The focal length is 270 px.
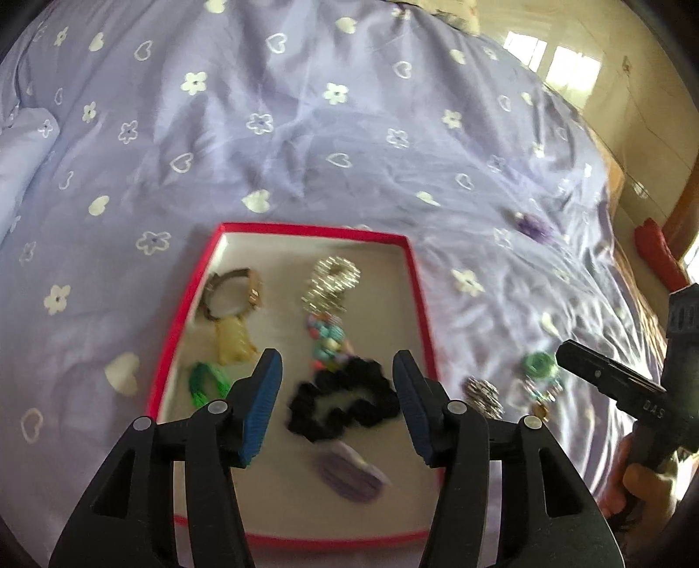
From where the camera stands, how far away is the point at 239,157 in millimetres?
349

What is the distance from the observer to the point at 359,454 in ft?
0.55

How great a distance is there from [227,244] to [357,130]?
11.89 inches

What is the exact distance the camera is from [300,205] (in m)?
0.34

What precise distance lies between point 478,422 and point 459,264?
0.921 ft

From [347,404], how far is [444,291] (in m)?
0.17

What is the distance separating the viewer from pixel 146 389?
16.6 centimetres

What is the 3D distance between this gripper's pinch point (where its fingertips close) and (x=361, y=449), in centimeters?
9.2

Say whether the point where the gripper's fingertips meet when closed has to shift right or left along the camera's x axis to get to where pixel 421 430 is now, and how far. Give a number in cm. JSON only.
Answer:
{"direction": "right", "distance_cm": 2.7}

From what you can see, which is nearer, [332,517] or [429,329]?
[332,517]

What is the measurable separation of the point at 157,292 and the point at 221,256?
0.08 metres

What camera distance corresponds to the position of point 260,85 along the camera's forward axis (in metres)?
0.33

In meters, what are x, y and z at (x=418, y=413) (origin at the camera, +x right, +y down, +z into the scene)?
(0.027, 0.042, 0.080)

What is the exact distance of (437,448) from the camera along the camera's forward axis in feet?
0.21

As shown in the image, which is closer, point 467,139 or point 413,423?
point 413,423

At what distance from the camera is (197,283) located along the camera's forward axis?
229mm

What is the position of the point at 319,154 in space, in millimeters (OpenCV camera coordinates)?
(-27, -207, 381)

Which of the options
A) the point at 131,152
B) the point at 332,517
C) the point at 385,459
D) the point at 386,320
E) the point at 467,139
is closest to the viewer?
the point at 332,517

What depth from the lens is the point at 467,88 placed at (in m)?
0.39

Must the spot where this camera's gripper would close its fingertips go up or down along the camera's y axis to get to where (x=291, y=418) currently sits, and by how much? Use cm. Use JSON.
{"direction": "down", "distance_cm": 5.6}

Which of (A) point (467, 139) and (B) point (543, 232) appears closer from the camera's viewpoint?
(B) point (543, 232)

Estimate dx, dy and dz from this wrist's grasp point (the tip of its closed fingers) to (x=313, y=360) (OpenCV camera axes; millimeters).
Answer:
(-19, 25, 86)

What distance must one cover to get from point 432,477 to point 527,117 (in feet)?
2.35

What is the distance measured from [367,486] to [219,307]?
0.20m

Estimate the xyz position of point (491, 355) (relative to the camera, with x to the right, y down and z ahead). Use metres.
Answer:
(0.161, 0.070, 0.242)

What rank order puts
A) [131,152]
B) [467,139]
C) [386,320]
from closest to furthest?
[386,320], [131,152], [467,139]

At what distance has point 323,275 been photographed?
260 millimetres
